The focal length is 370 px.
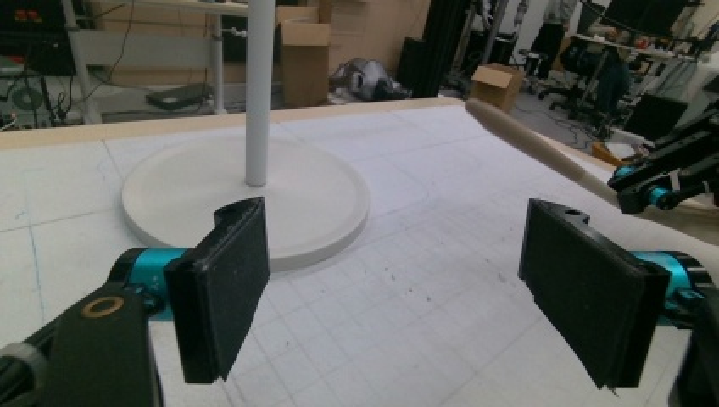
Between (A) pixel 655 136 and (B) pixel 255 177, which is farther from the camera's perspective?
(A) pixel 655 136

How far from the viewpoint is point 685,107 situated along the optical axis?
2.81 meters

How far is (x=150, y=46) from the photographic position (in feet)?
5.64

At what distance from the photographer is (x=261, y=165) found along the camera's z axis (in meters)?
0.32

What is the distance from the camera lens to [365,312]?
24.4 centimetres

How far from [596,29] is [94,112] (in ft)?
12.77

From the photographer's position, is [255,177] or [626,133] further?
[626,133]

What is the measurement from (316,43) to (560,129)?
2.16 metres

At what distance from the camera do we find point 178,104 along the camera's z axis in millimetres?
2101

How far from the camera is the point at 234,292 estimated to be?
0.255ft

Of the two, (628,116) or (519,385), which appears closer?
(519,385)

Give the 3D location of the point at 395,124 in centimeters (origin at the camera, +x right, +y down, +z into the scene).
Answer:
(5.5, -12.1, 56.7)

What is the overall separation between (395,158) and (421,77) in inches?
46.69

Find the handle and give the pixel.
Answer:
(528,139)

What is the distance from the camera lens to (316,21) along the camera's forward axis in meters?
2.43

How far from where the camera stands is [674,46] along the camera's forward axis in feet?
10.68

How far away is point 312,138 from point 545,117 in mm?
3365

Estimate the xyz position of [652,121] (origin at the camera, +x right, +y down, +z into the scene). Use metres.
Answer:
(2.338, -0.658, 2.922)
